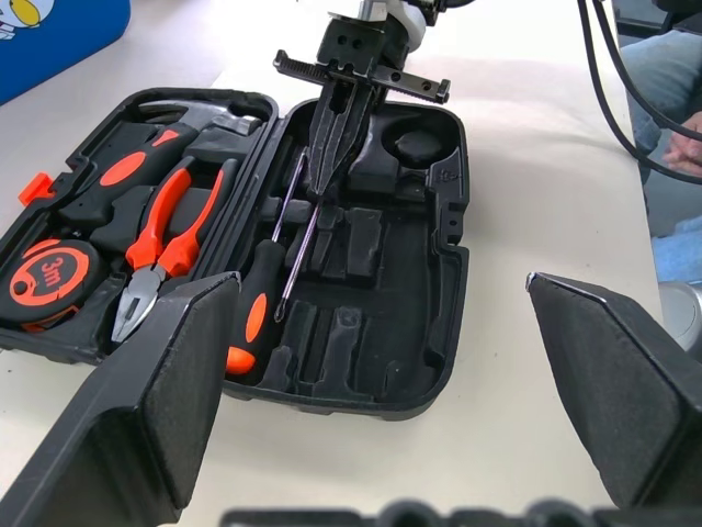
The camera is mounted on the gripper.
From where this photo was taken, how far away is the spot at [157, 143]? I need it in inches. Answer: about 12.8 inches
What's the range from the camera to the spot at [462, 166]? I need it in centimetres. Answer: about 29.6 centimetres
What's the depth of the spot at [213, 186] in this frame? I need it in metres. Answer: about 0.315 metres
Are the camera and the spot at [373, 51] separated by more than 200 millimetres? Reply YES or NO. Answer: YES
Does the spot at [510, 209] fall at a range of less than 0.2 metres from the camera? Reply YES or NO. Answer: NO
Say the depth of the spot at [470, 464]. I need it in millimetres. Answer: about 208 millimetres
